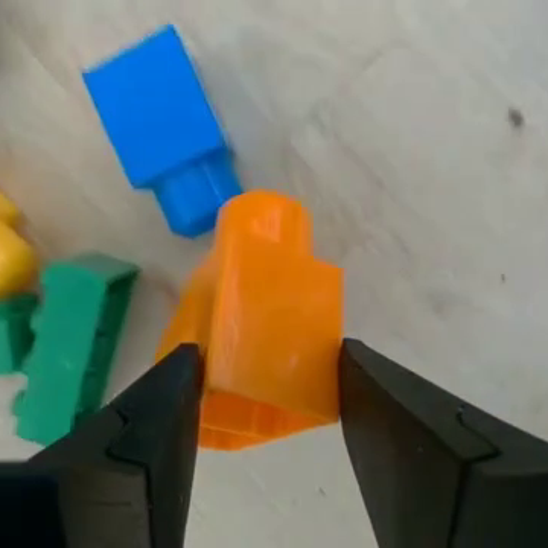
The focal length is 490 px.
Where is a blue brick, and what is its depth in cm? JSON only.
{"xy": [163, 124], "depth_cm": 15.2}
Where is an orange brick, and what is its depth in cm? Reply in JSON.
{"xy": [261, 329], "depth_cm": 10.1}
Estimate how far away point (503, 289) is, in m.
0.176
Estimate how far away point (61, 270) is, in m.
0.163
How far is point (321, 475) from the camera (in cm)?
19.8
